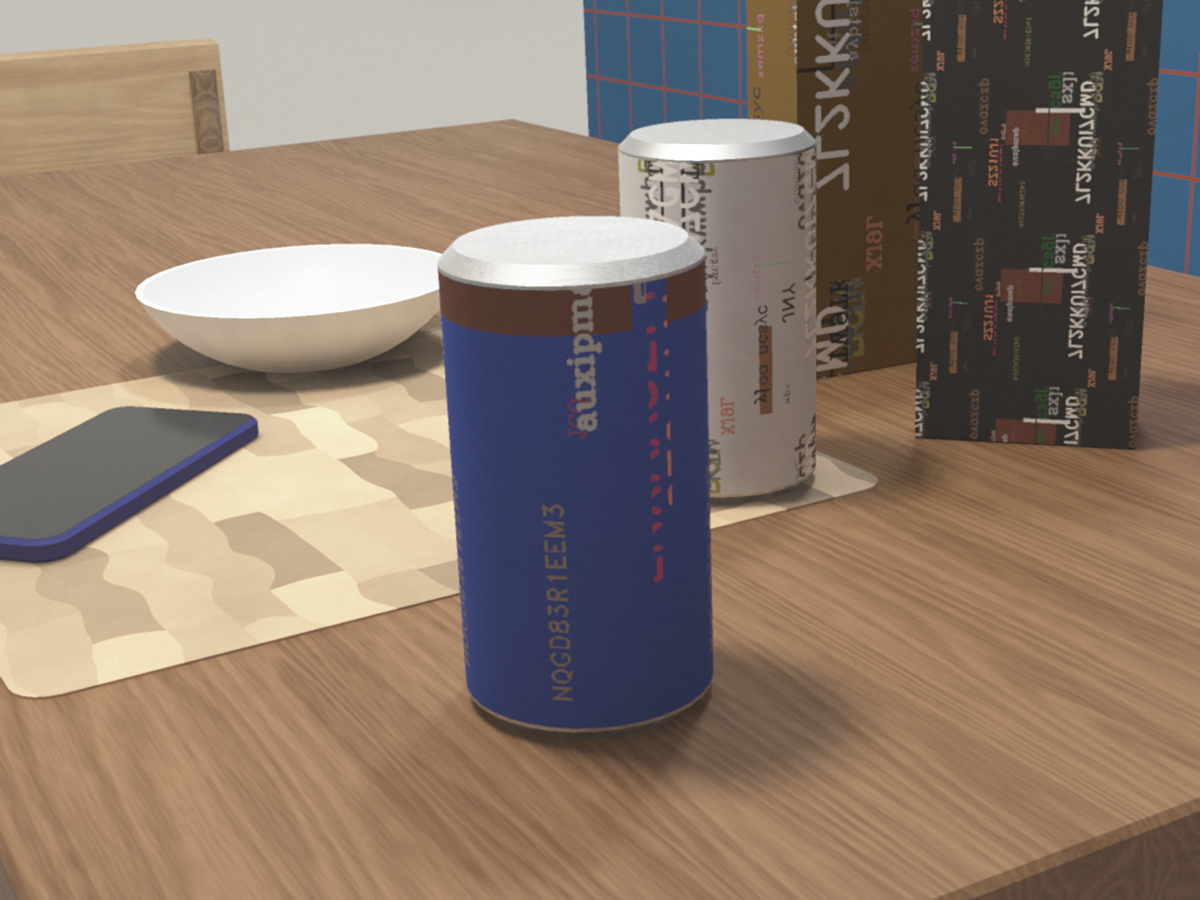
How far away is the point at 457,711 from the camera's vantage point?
0.461m

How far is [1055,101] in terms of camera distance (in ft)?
1.991

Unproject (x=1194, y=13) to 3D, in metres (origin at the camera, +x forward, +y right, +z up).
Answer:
(0.959, 0.324, 0.238)

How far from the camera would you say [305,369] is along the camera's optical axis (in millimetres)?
770

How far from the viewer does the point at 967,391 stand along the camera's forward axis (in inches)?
25.51

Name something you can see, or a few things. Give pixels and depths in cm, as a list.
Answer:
- phone [107, 475]: 62.7 cm
- bowl [296, 293]: 85.6 cm

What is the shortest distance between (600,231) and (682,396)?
0.049 metres

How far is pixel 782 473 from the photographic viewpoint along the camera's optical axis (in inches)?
23.50

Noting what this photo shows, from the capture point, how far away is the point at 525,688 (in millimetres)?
439

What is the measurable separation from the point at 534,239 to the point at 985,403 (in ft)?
0.879

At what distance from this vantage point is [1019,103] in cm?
61.1

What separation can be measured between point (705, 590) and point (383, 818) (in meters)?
0.100

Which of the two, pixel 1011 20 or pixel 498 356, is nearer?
pixel 498 356

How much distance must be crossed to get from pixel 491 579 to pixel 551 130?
1.067m

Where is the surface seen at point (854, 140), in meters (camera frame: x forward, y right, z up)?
(0.713, 0.103, 0.126)

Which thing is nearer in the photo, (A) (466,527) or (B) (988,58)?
(A) (466,527)

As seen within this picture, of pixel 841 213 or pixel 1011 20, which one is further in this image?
pixel 841 213

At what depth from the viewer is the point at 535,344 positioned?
0.408m
